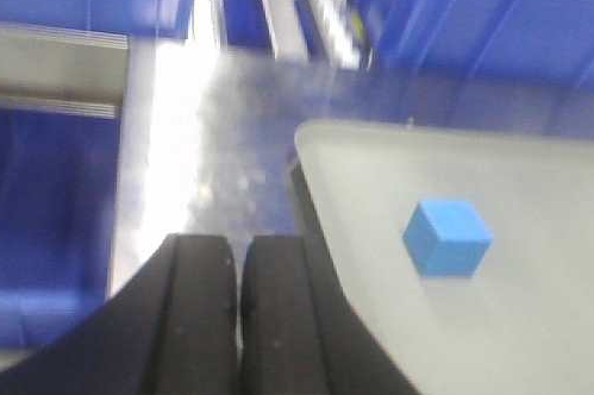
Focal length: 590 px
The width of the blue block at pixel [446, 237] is 53 mm.
